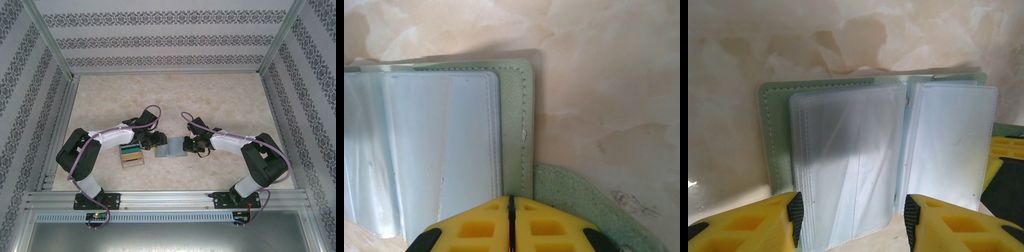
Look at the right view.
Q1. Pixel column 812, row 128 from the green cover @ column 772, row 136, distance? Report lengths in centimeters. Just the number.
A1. 1.9

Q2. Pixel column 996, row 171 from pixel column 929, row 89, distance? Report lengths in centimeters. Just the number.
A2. 7.5

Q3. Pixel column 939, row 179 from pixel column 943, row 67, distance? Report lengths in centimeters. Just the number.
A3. 7.7

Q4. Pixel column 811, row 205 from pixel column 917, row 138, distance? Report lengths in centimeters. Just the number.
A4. 7.7

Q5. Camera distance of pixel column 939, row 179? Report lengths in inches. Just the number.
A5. 5.7

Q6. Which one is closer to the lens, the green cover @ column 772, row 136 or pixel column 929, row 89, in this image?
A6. green cover @ column 772, row 136

